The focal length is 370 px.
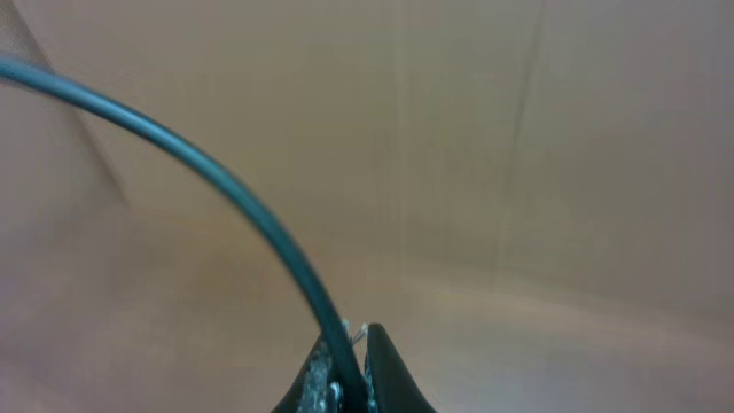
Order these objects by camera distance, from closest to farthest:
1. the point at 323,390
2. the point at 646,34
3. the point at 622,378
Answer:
1. the point at 323,390
2. the point at 646,34
3. the point at 622,378

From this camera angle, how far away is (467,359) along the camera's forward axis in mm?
471

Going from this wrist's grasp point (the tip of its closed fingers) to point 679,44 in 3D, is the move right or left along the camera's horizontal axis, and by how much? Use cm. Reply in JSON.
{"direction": "right", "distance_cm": 27.5}

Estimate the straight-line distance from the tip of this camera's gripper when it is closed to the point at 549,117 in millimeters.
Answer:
387

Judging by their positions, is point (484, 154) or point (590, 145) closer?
point (590, 145)

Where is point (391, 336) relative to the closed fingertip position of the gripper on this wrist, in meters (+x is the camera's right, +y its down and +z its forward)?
(0.038, 0.147, 0.415)

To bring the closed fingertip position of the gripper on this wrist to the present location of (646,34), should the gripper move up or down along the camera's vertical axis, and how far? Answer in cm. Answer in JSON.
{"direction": "up", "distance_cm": 18.5}

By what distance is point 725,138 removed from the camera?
1.146 ft

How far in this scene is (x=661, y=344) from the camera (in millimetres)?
455

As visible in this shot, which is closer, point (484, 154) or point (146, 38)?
point (484, 154)

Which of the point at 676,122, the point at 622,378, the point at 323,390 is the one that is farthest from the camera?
the point at 622,378

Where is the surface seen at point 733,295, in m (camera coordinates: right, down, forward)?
(0.442, 0.109, 0.442)

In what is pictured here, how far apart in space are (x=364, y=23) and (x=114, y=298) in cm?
59.8

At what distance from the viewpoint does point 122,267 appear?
68.3cm

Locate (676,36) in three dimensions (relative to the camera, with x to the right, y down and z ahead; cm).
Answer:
(27.0, -14.5, 31.8)

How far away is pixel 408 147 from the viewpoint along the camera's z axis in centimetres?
49.2

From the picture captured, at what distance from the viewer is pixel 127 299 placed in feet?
2.035

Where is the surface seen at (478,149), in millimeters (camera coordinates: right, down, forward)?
(141, -67, 454)

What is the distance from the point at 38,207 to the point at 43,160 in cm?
9.9

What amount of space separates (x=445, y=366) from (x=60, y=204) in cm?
86.4

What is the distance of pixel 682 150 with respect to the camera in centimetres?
37.0

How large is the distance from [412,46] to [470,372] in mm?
393

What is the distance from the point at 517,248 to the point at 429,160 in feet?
0.592

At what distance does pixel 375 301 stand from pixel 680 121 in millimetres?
418

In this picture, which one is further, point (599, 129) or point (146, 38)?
point (146, 38)

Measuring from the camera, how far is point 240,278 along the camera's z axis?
2.060 ft

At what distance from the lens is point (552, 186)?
447 millimetres
